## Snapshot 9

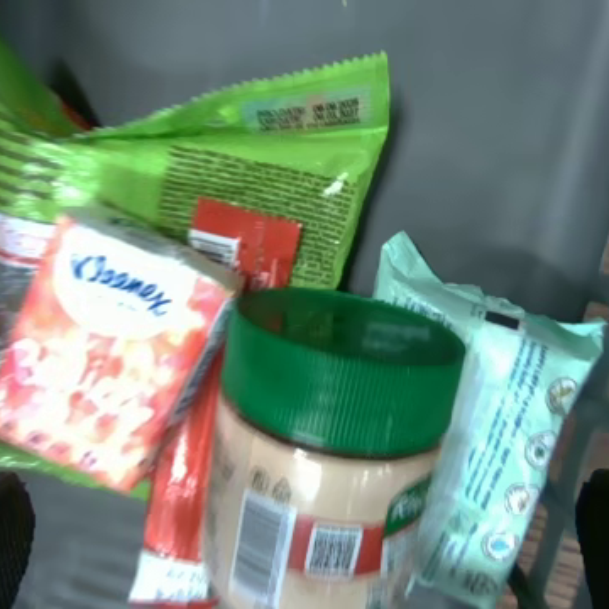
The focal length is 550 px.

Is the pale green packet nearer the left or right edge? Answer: Right.
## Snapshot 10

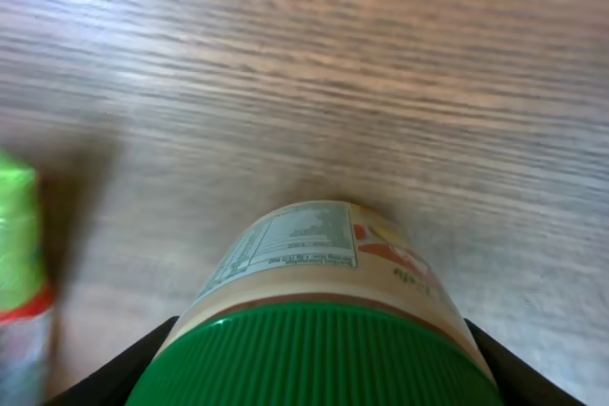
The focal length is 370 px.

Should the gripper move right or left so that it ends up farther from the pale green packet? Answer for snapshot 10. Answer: Right.
